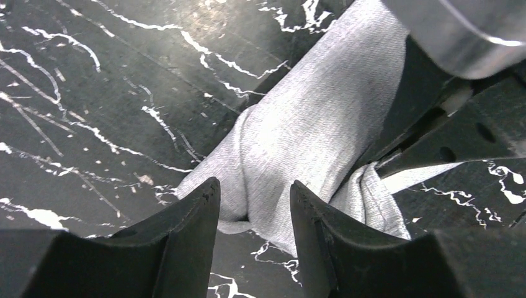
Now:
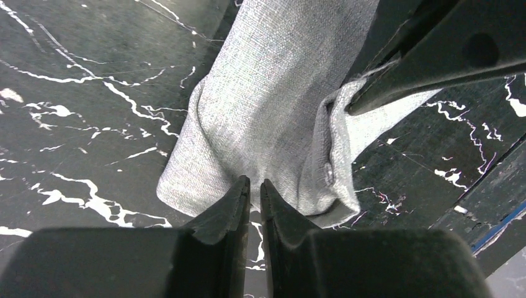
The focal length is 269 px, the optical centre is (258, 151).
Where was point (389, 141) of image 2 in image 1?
[413, 220]
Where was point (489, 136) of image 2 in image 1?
[491, 218]
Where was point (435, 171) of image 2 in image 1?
hidden
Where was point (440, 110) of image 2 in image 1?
[453, 198]
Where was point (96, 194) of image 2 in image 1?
hidden
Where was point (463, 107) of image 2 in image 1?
[469, 195]
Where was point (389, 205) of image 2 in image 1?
hidden
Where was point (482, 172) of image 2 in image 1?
hidden
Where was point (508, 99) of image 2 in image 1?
[503, 190]
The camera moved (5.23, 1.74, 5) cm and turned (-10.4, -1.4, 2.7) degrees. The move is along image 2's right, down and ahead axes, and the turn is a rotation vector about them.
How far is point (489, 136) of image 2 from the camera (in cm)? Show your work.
Match in image 1: (491, 218)
Lens distortion: small
Corrected for the turn = (491, 218) rotated by (10.4, 1.4, -2.7) degrees = (499, 158)
Parallax in y = 158 - 136 = 22 px
Pixels from centre = 158 - 151 = 7 px
Depth = (focal length * move down - pixels from centre * move ahead) / parallax = (269 * 1.74 - 7 * 5) / 22 = (468.06 - 35) / 22 = 433.06 / 22 = 19.7 cm
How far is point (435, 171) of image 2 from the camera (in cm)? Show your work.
Match in image 1: hidden, so can't triangulate
Estimated depth ≈ 20.1 cm
